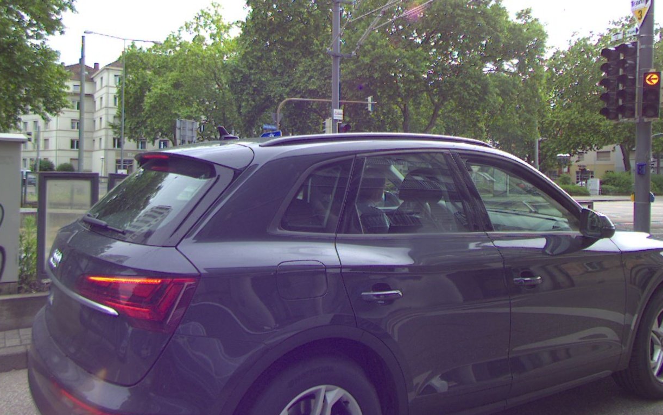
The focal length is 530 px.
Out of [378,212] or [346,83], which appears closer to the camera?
[378,212]

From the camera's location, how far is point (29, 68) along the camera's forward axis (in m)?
31.9

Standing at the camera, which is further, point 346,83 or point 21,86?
point 346,83

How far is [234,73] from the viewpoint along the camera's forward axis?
1693 inches

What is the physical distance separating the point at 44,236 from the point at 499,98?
41963 mm

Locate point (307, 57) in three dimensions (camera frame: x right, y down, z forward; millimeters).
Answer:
(-2031, -11827, 43285)

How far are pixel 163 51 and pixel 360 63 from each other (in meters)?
25.9

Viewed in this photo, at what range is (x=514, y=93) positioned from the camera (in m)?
47.1

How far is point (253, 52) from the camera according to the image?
47672mm

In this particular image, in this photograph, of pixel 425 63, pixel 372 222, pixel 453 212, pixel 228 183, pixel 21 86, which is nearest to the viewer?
pixel 228 183

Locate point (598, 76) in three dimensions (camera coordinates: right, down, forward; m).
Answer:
(5.07, -2.42, 10.50)

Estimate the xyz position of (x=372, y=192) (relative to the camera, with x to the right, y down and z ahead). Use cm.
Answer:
(27, -10, 375)

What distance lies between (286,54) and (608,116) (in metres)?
46.1

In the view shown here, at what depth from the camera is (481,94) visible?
127ft

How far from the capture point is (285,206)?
99.2 inches

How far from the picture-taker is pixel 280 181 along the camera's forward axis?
230 cm

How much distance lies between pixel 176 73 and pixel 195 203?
54.5m

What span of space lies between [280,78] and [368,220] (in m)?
42.1

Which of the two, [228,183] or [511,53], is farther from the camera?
[511,53]

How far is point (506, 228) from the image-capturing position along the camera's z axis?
2.91 meters

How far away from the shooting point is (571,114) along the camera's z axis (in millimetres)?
79452

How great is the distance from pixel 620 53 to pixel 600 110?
1.06 metres

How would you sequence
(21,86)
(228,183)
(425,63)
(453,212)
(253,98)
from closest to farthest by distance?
(228,183), (453,212), (21,86), (425,63), (253,98)
